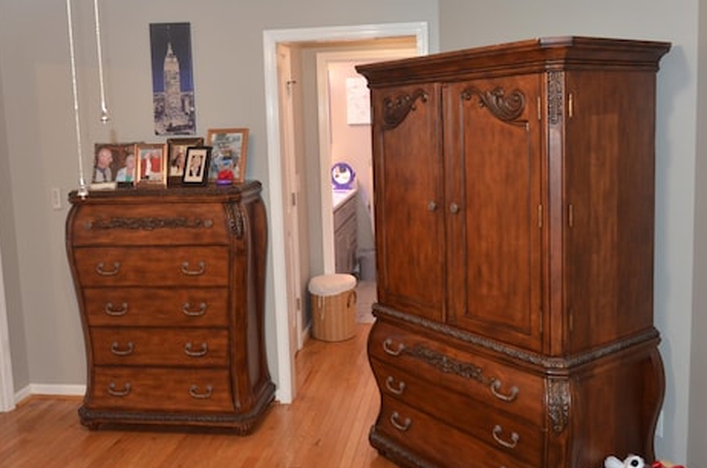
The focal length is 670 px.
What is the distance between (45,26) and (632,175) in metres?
3.18

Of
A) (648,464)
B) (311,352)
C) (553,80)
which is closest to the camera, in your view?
(553,80)

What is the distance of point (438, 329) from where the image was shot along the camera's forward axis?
111 inches

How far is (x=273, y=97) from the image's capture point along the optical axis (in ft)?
11.9

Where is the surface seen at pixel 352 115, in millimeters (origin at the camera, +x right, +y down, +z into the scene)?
(-8, -1278, 7162)

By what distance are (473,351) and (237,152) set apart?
1.73 m

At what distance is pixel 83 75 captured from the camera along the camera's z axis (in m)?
3.72

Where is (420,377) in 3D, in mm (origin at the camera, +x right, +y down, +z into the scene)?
(287, 614, 2925)

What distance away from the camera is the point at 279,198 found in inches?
147

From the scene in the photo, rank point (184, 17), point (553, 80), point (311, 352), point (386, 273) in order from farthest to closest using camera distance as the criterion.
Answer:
1. point (311, 352)
2. point (184, 17)
3. point (386, 273)
4. point (553, 80)

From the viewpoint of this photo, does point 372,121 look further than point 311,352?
No

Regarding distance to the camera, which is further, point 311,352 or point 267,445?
point 311,352

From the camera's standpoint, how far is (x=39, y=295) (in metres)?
4.03

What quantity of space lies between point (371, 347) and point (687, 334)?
136 cm

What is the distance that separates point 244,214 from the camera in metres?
3.40

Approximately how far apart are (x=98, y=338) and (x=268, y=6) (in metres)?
1.98

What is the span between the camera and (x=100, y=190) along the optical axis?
346 cm

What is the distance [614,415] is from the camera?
2.53m

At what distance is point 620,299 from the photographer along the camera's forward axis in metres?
2.49

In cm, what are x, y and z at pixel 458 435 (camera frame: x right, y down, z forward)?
(43, 82, 279)

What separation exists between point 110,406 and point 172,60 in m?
1.89

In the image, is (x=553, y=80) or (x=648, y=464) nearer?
(x=553, y=80)

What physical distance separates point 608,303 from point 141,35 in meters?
2.77
